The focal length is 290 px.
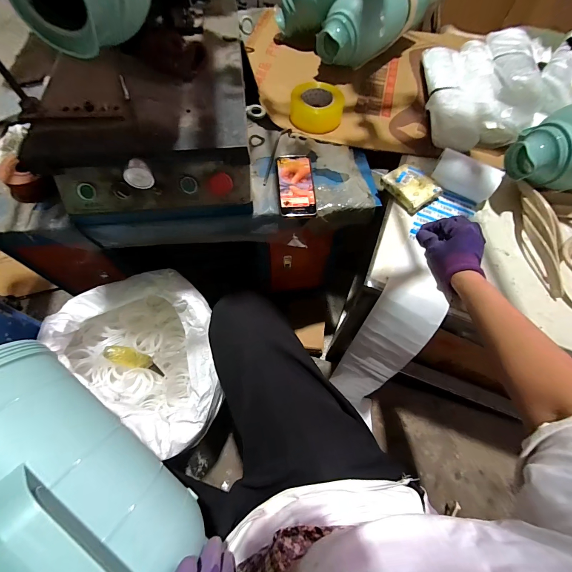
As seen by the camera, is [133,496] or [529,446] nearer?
[133,496]

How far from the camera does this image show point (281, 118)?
28.30 inches

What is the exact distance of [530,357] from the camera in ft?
1.225

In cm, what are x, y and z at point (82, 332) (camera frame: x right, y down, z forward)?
(-47.7, 10.8, 68.2)

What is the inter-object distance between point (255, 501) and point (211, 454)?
45.3 cm

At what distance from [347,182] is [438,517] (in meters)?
0.582

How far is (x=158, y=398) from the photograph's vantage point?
0.672m

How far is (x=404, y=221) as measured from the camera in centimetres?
58.9

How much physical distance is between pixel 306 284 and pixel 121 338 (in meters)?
0.550

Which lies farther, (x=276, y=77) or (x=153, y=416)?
(x=276, y=77)

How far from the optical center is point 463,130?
0.629 m

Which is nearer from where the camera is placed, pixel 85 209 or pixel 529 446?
pixel 529 446

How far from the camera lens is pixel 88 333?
0.691 meters

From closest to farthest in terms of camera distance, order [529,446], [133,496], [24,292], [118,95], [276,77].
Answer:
1. [133,496]
2. [529,446]
3. [118,95]
4. [276,77]
5. [24,292]

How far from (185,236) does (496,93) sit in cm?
75.2

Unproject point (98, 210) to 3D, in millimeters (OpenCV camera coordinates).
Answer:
(-357, -143, 553)

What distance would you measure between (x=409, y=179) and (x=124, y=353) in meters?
0.713

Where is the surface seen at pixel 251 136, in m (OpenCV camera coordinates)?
(-0.083, -0.359, 0.701)

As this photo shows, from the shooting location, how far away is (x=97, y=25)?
0.290 m

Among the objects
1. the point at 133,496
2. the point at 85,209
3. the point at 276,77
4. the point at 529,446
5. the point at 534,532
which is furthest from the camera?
the point at 276,77

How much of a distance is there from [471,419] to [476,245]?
0.624m

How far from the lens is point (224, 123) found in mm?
484

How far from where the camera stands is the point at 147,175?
0.467 m
